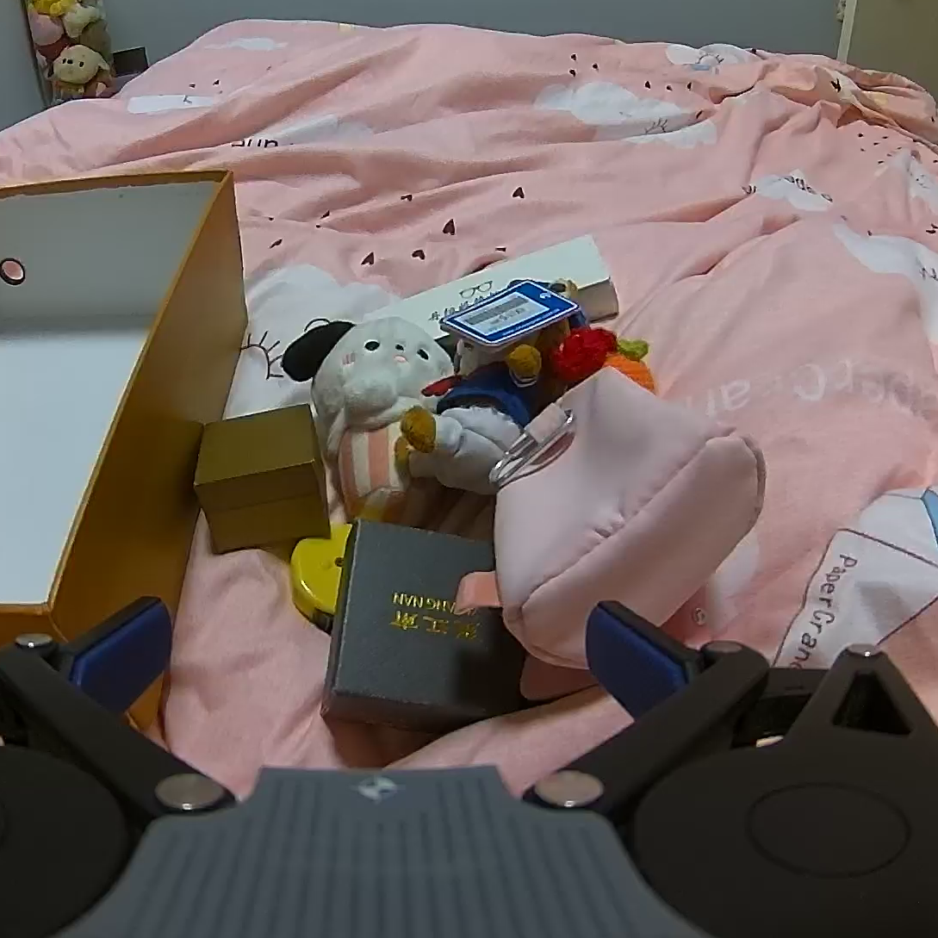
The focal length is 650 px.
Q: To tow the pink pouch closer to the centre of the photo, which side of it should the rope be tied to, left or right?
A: Left.
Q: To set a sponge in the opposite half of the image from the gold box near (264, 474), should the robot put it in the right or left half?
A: Right.
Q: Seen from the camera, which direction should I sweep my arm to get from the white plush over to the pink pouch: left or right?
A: Right.
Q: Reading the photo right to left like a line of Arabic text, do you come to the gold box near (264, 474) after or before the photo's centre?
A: After.
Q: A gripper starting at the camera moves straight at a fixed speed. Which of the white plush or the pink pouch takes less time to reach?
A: The pink pouch.
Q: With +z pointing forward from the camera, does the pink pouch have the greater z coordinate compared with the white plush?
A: No.
